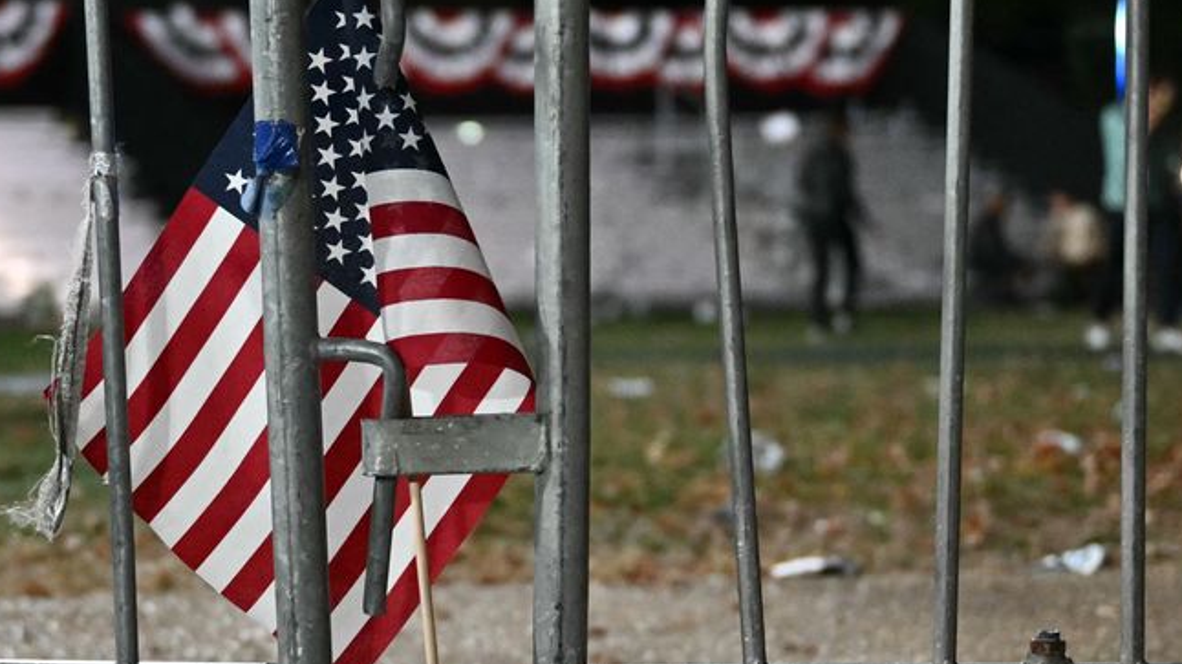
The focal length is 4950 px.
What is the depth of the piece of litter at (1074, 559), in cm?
1541.4
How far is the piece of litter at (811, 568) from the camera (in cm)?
1557.0
